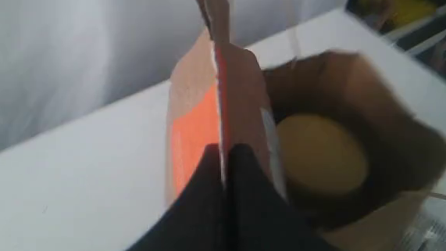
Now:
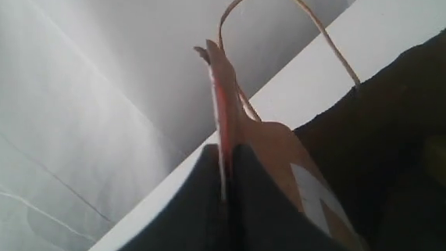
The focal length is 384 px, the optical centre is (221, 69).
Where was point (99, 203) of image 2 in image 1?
[37, 106]
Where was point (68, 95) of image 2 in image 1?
[53, 3]
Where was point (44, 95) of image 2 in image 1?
out of view
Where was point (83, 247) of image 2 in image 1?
[7, 139]
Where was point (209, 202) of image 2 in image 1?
on the gripper
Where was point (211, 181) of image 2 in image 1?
on the gripper
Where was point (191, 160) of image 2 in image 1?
[134, 96]
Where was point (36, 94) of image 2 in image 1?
out of view
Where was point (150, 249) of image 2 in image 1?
on the gripper
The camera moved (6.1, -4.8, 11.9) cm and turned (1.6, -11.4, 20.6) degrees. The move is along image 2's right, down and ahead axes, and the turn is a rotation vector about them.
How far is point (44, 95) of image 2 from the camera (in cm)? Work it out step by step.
In image 1: out of view, so can't triangulate
Depth ≈ 55.3 cm
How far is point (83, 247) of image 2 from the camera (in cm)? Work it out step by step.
In image 1: (7, 139)
Lens distortion: small
Corrected for the turn = (7, 139) rotated by (-1.6, 11.4, -20.6) degrees = (132, 197)
Parallax in y = 197 - 247 = -50 px
Pixels from centre = 197 - 69 = 128 px
Depth = (focal length · move down - pixels from centre · move ahead) / parallax = (384 · (-4.8) - 128 · 11.9) / (-50) = (-1843.2 - 1523.2) / (-50) = -3366.4 / (-50) = 67.3 cm
